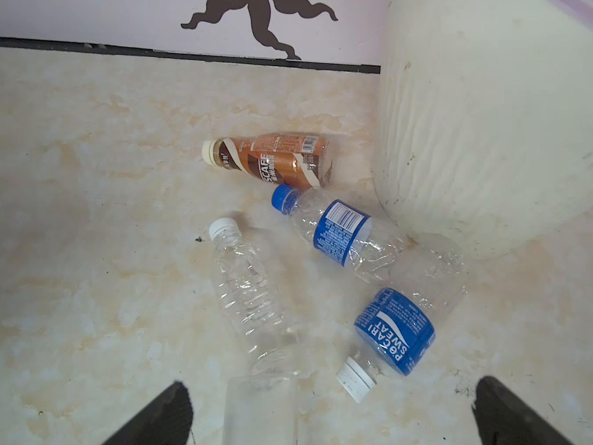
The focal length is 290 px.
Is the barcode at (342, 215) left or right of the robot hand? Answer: Right.
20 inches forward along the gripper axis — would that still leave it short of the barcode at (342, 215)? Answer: no
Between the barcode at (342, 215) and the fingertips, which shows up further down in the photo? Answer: The fingertips.
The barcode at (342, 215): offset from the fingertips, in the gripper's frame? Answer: Right 0.6 inches, down 1.5 inches, forward 8.4 inches.
